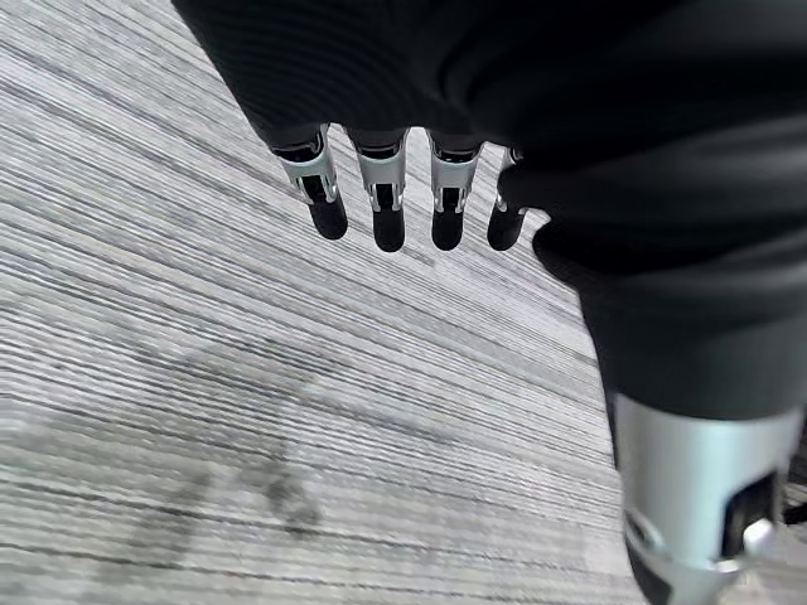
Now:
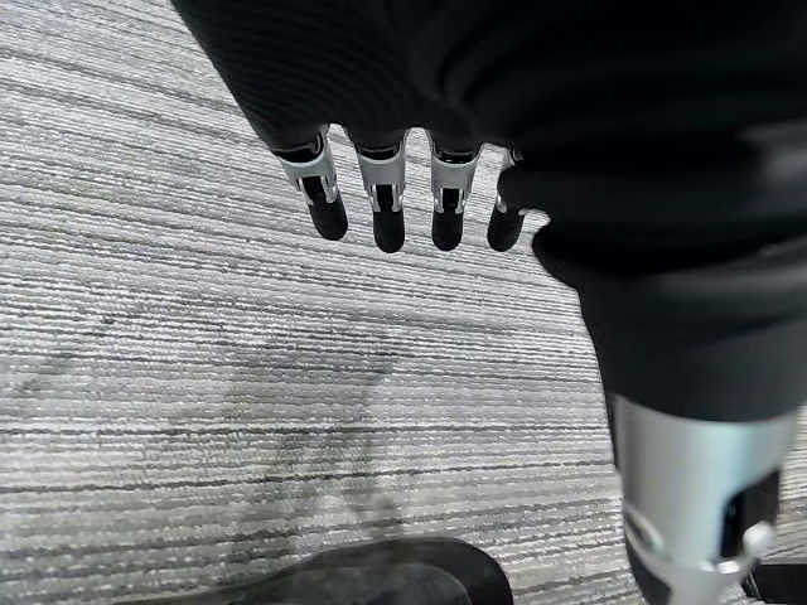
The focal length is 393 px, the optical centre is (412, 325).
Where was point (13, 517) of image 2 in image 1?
out of view
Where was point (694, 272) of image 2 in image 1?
on the gripper
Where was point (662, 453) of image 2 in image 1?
on the gripper
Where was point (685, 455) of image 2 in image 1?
on the gripper
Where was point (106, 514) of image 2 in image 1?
out of view
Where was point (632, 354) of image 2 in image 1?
on the gripper
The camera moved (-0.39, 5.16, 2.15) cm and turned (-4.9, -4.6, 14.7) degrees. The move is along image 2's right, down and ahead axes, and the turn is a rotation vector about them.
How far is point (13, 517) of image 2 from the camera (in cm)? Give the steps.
In image 1: out of view, so can't triangulate
Estimated depth ~ 16.9 cm
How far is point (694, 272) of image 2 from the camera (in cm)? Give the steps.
In image 1: it moves with the camera, so can't triangulate
Estimated depth ~ 5.1 cm
